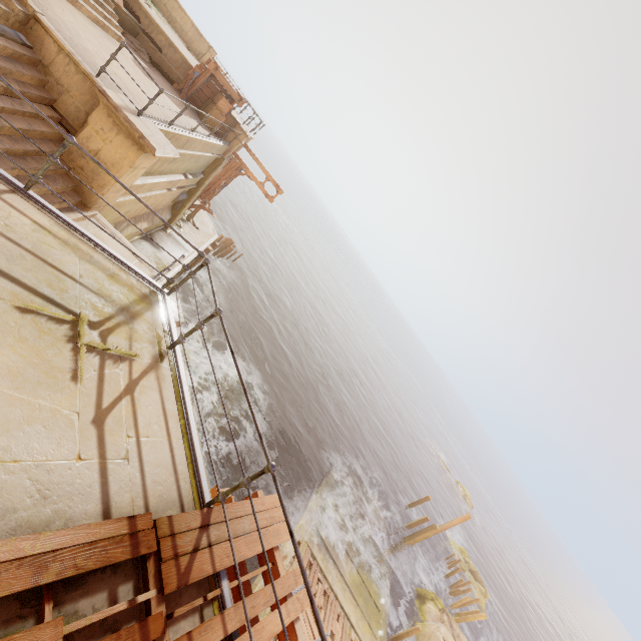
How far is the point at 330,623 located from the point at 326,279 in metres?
69.3

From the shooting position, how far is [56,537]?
2.32 meters

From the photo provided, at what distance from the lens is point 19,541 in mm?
2150

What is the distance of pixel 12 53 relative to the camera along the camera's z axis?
6219 mm

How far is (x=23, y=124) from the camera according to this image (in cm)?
624

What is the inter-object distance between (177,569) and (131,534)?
1.79ft

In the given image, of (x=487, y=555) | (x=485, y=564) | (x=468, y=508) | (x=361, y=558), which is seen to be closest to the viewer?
(x=361, y=558)

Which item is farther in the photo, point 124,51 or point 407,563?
point 407,563

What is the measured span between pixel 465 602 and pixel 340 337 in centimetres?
3515

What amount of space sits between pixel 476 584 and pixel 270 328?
32.2 metres

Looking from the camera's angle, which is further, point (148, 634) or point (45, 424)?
point (45, 424)

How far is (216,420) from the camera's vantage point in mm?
15562

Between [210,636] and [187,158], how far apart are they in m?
14.8

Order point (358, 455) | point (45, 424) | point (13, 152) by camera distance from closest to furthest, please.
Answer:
point (45, 424), point (13, 152), point (358, 455)

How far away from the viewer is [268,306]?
3294 centimetres

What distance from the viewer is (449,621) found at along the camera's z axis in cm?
2003

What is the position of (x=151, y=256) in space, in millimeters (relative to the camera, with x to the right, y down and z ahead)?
(-8293, -3125, 15750)

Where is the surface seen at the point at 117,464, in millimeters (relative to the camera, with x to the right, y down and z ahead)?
(-1965, 1393, 3105)

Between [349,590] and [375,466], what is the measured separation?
53.6ft

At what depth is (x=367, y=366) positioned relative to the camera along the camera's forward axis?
189 ft

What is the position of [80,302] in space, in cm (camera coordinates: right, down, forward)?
(-289, -21, 386)

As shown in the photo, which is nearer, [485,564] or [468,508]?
[485,564]

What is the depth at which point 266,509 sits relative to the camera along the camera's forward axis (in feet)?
13.9
